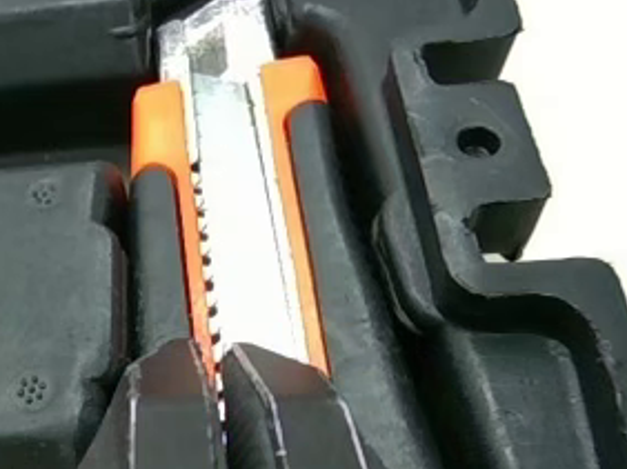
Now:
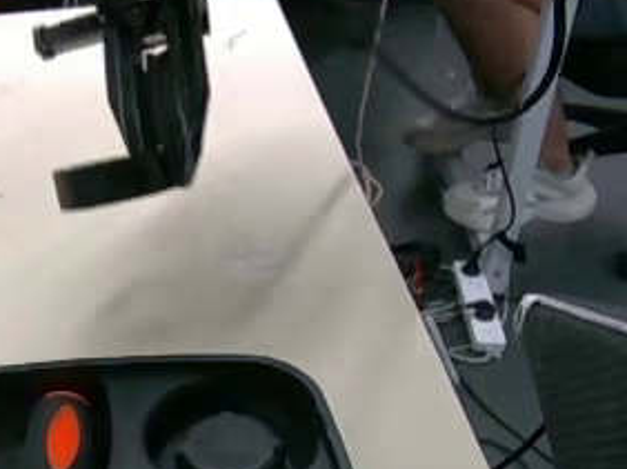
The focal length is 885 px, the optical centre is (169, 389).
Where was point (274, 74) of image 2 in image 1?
out of view
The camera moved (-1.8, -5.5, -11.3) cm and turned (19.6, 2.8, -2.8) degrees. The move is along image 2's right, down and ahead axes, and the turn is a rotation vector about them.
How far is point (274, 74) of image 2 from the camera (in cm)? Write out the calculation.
Match in image 1: out of view, so can't triangulate
Depth ≈ 58.7 cm
